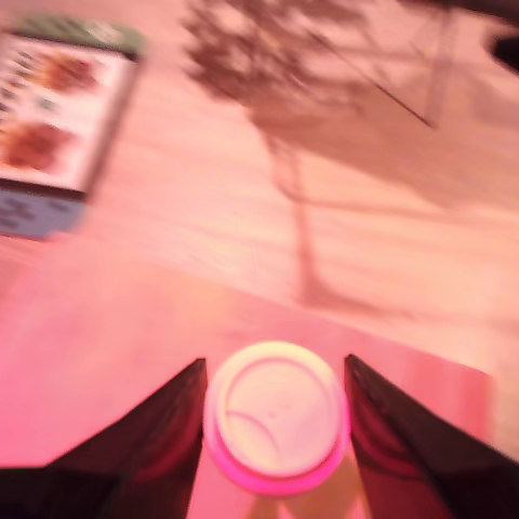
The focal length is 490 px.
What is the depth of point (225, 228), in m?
1.237
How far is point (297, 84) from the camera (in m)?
1.597
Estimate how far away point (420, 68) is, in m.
1.725
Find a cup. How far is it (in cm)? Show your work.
Position in the image: (276, 415)
Edges: (276, 342), (276, 495)
Size in the image = 495 − 342 = 153 px
Physical size ≈ 3.9 cm
Depth = focal length × physical size ÷ size in the image = 490 × 3.9 ÷ 153 = 12.5 cm
